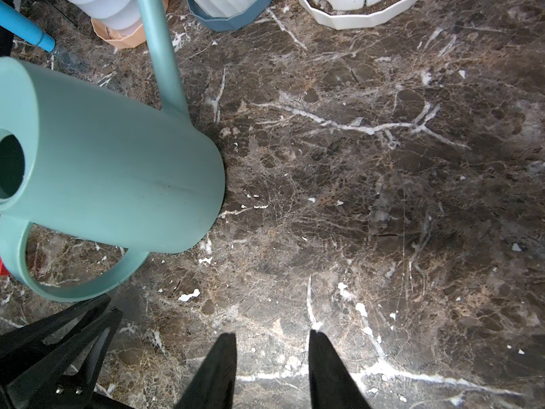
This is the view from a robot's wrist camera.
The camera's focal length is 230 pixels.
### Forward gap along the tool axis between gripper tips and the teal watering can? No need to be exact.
0.09 metres in the pointing direction.

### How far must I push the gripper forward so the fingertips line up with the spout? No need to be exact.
0.16 metres along the approach axis.

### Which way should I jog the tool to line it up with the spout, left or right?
left

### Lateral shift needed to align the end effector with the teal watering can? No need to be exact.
Best guess: 0.12 metres to the left.

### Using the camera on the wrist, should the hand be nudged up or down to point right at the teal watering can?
I'd say up.

